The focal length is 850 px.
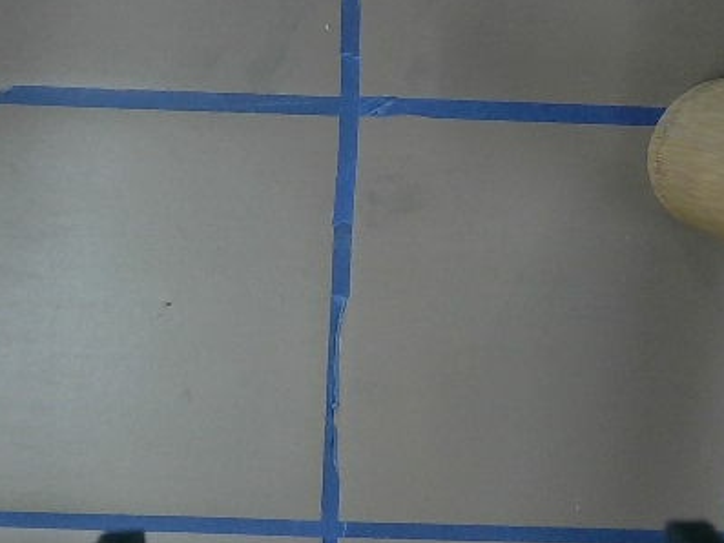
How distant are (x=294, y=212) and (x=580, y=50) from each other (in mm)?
171

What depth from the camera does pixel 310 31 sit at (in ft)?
1.411

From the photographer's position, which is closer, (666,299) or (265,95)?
(265,95)

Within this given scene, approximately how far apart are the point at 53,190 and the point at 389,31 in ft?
0.638

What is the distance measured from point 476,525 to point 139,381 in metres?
0.208

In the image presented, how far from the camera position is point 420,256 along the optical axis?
0.458 meters

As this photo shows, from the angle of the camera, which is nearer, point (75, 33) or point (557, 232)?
point (75, 33)

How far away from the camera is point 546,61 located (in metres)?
0.438

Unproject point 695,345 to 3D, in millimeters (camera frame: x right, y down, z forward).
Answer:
(184, 40, 475)

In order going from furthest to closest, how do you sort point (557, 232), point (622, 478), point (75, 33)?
point (622, 478) > point (557, 232) > point (75, 33)

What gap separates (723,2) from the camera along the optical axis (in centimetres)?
43.5

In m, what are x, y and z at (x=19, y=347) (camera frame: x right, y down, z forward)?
(-0.187, 0.041, 0.461)

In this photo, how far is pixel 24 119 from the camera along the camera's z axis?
43.4 cm

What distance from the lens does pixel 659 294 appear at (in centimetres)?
46.8

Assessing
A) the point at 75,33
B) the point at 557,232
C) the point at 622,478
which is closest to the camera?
the point at 75,33

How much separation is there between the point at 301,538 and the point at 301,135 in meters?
0.229

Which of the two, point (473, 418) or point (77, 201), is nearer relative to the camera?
point (77, 201)

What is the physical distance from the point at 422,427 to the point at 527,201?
0.138 meters

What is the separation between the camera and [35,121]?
43.5 centimetres

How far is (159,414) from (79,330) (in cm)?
6.4

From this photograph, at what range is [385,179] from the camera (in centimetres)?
44.8

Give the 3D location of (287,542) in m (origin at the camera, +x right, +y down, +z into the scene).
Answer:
(-0.043, 0.155, 0.491)

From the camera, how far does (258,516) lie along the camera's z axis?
1.598 ft
